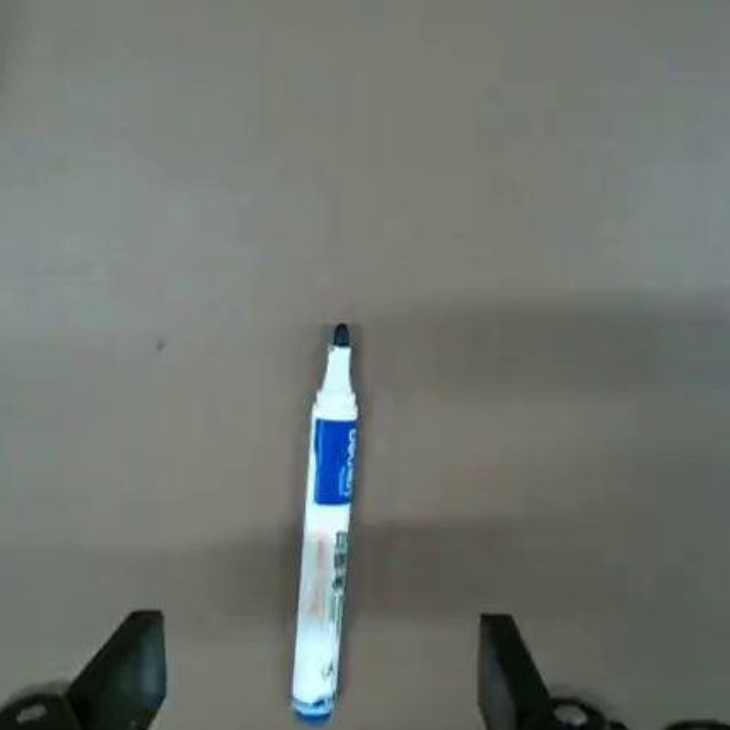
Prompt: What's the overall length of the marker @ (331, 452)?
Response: 13.7 cm.

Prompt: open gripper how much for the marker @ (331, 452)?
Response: 1.5 cm.

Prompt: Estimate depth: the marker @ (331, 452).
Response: 21.1 cm.

